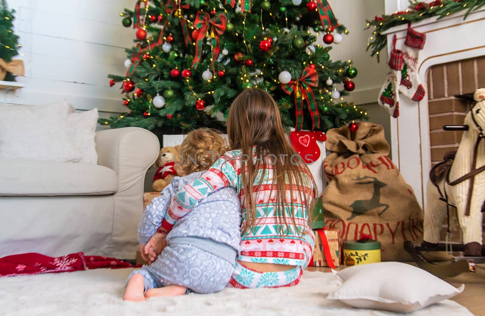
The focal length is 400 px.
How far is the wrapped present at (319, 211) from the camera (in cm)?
191.1
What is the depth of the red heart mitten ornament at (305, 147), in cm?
227.7
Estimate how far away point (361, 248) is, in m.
1.75
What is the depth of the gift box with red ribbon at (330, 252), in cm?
182.2
